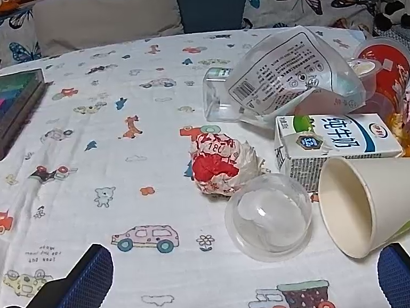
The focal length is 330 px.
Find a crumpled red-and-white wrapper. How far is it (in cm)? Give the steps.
Position in the image: (221, 162)
Endpoints: (193, 179), (247, 142)
Size in the image = √((247 - 193)² + (179 - 142)²) = 65 px
True size ≈ 5.2 cm
Distance = focal length × true size / size in the image = 330 × 5.2 / 65 = 26.4 cm
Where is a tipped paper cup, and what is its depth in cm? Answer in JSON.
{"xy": [381, 205], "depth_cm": 19.9}
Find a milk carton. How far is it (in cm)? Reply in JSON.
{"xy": [334, 145], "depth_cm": 26.9}
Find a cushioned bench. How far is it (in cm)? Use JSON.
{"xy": [208, 5], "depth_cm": 129.3}
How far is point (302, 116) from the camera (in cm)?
30.7
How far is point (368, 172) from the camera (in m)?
0.212
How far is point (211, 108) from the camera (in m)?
0.382
